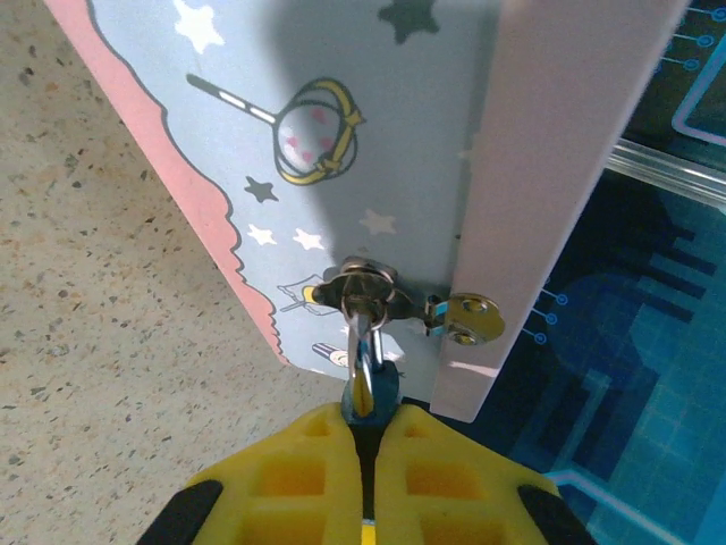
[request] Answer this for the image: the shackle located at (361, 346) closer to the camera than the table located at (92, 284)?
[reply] yes
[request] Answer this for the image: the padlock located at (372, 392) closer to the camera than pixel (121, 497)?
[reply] yes
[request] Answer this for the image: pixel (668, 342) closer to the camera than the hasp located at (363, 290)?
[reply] no
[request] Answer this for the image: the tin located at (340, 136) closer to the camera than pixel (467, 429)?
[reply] yes
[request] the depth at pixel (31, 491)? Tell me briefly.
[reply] Pixel (31, 491) lies at roughly 0.148 m from the camera.
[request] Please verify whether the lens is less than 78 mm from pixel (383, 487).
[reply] yes
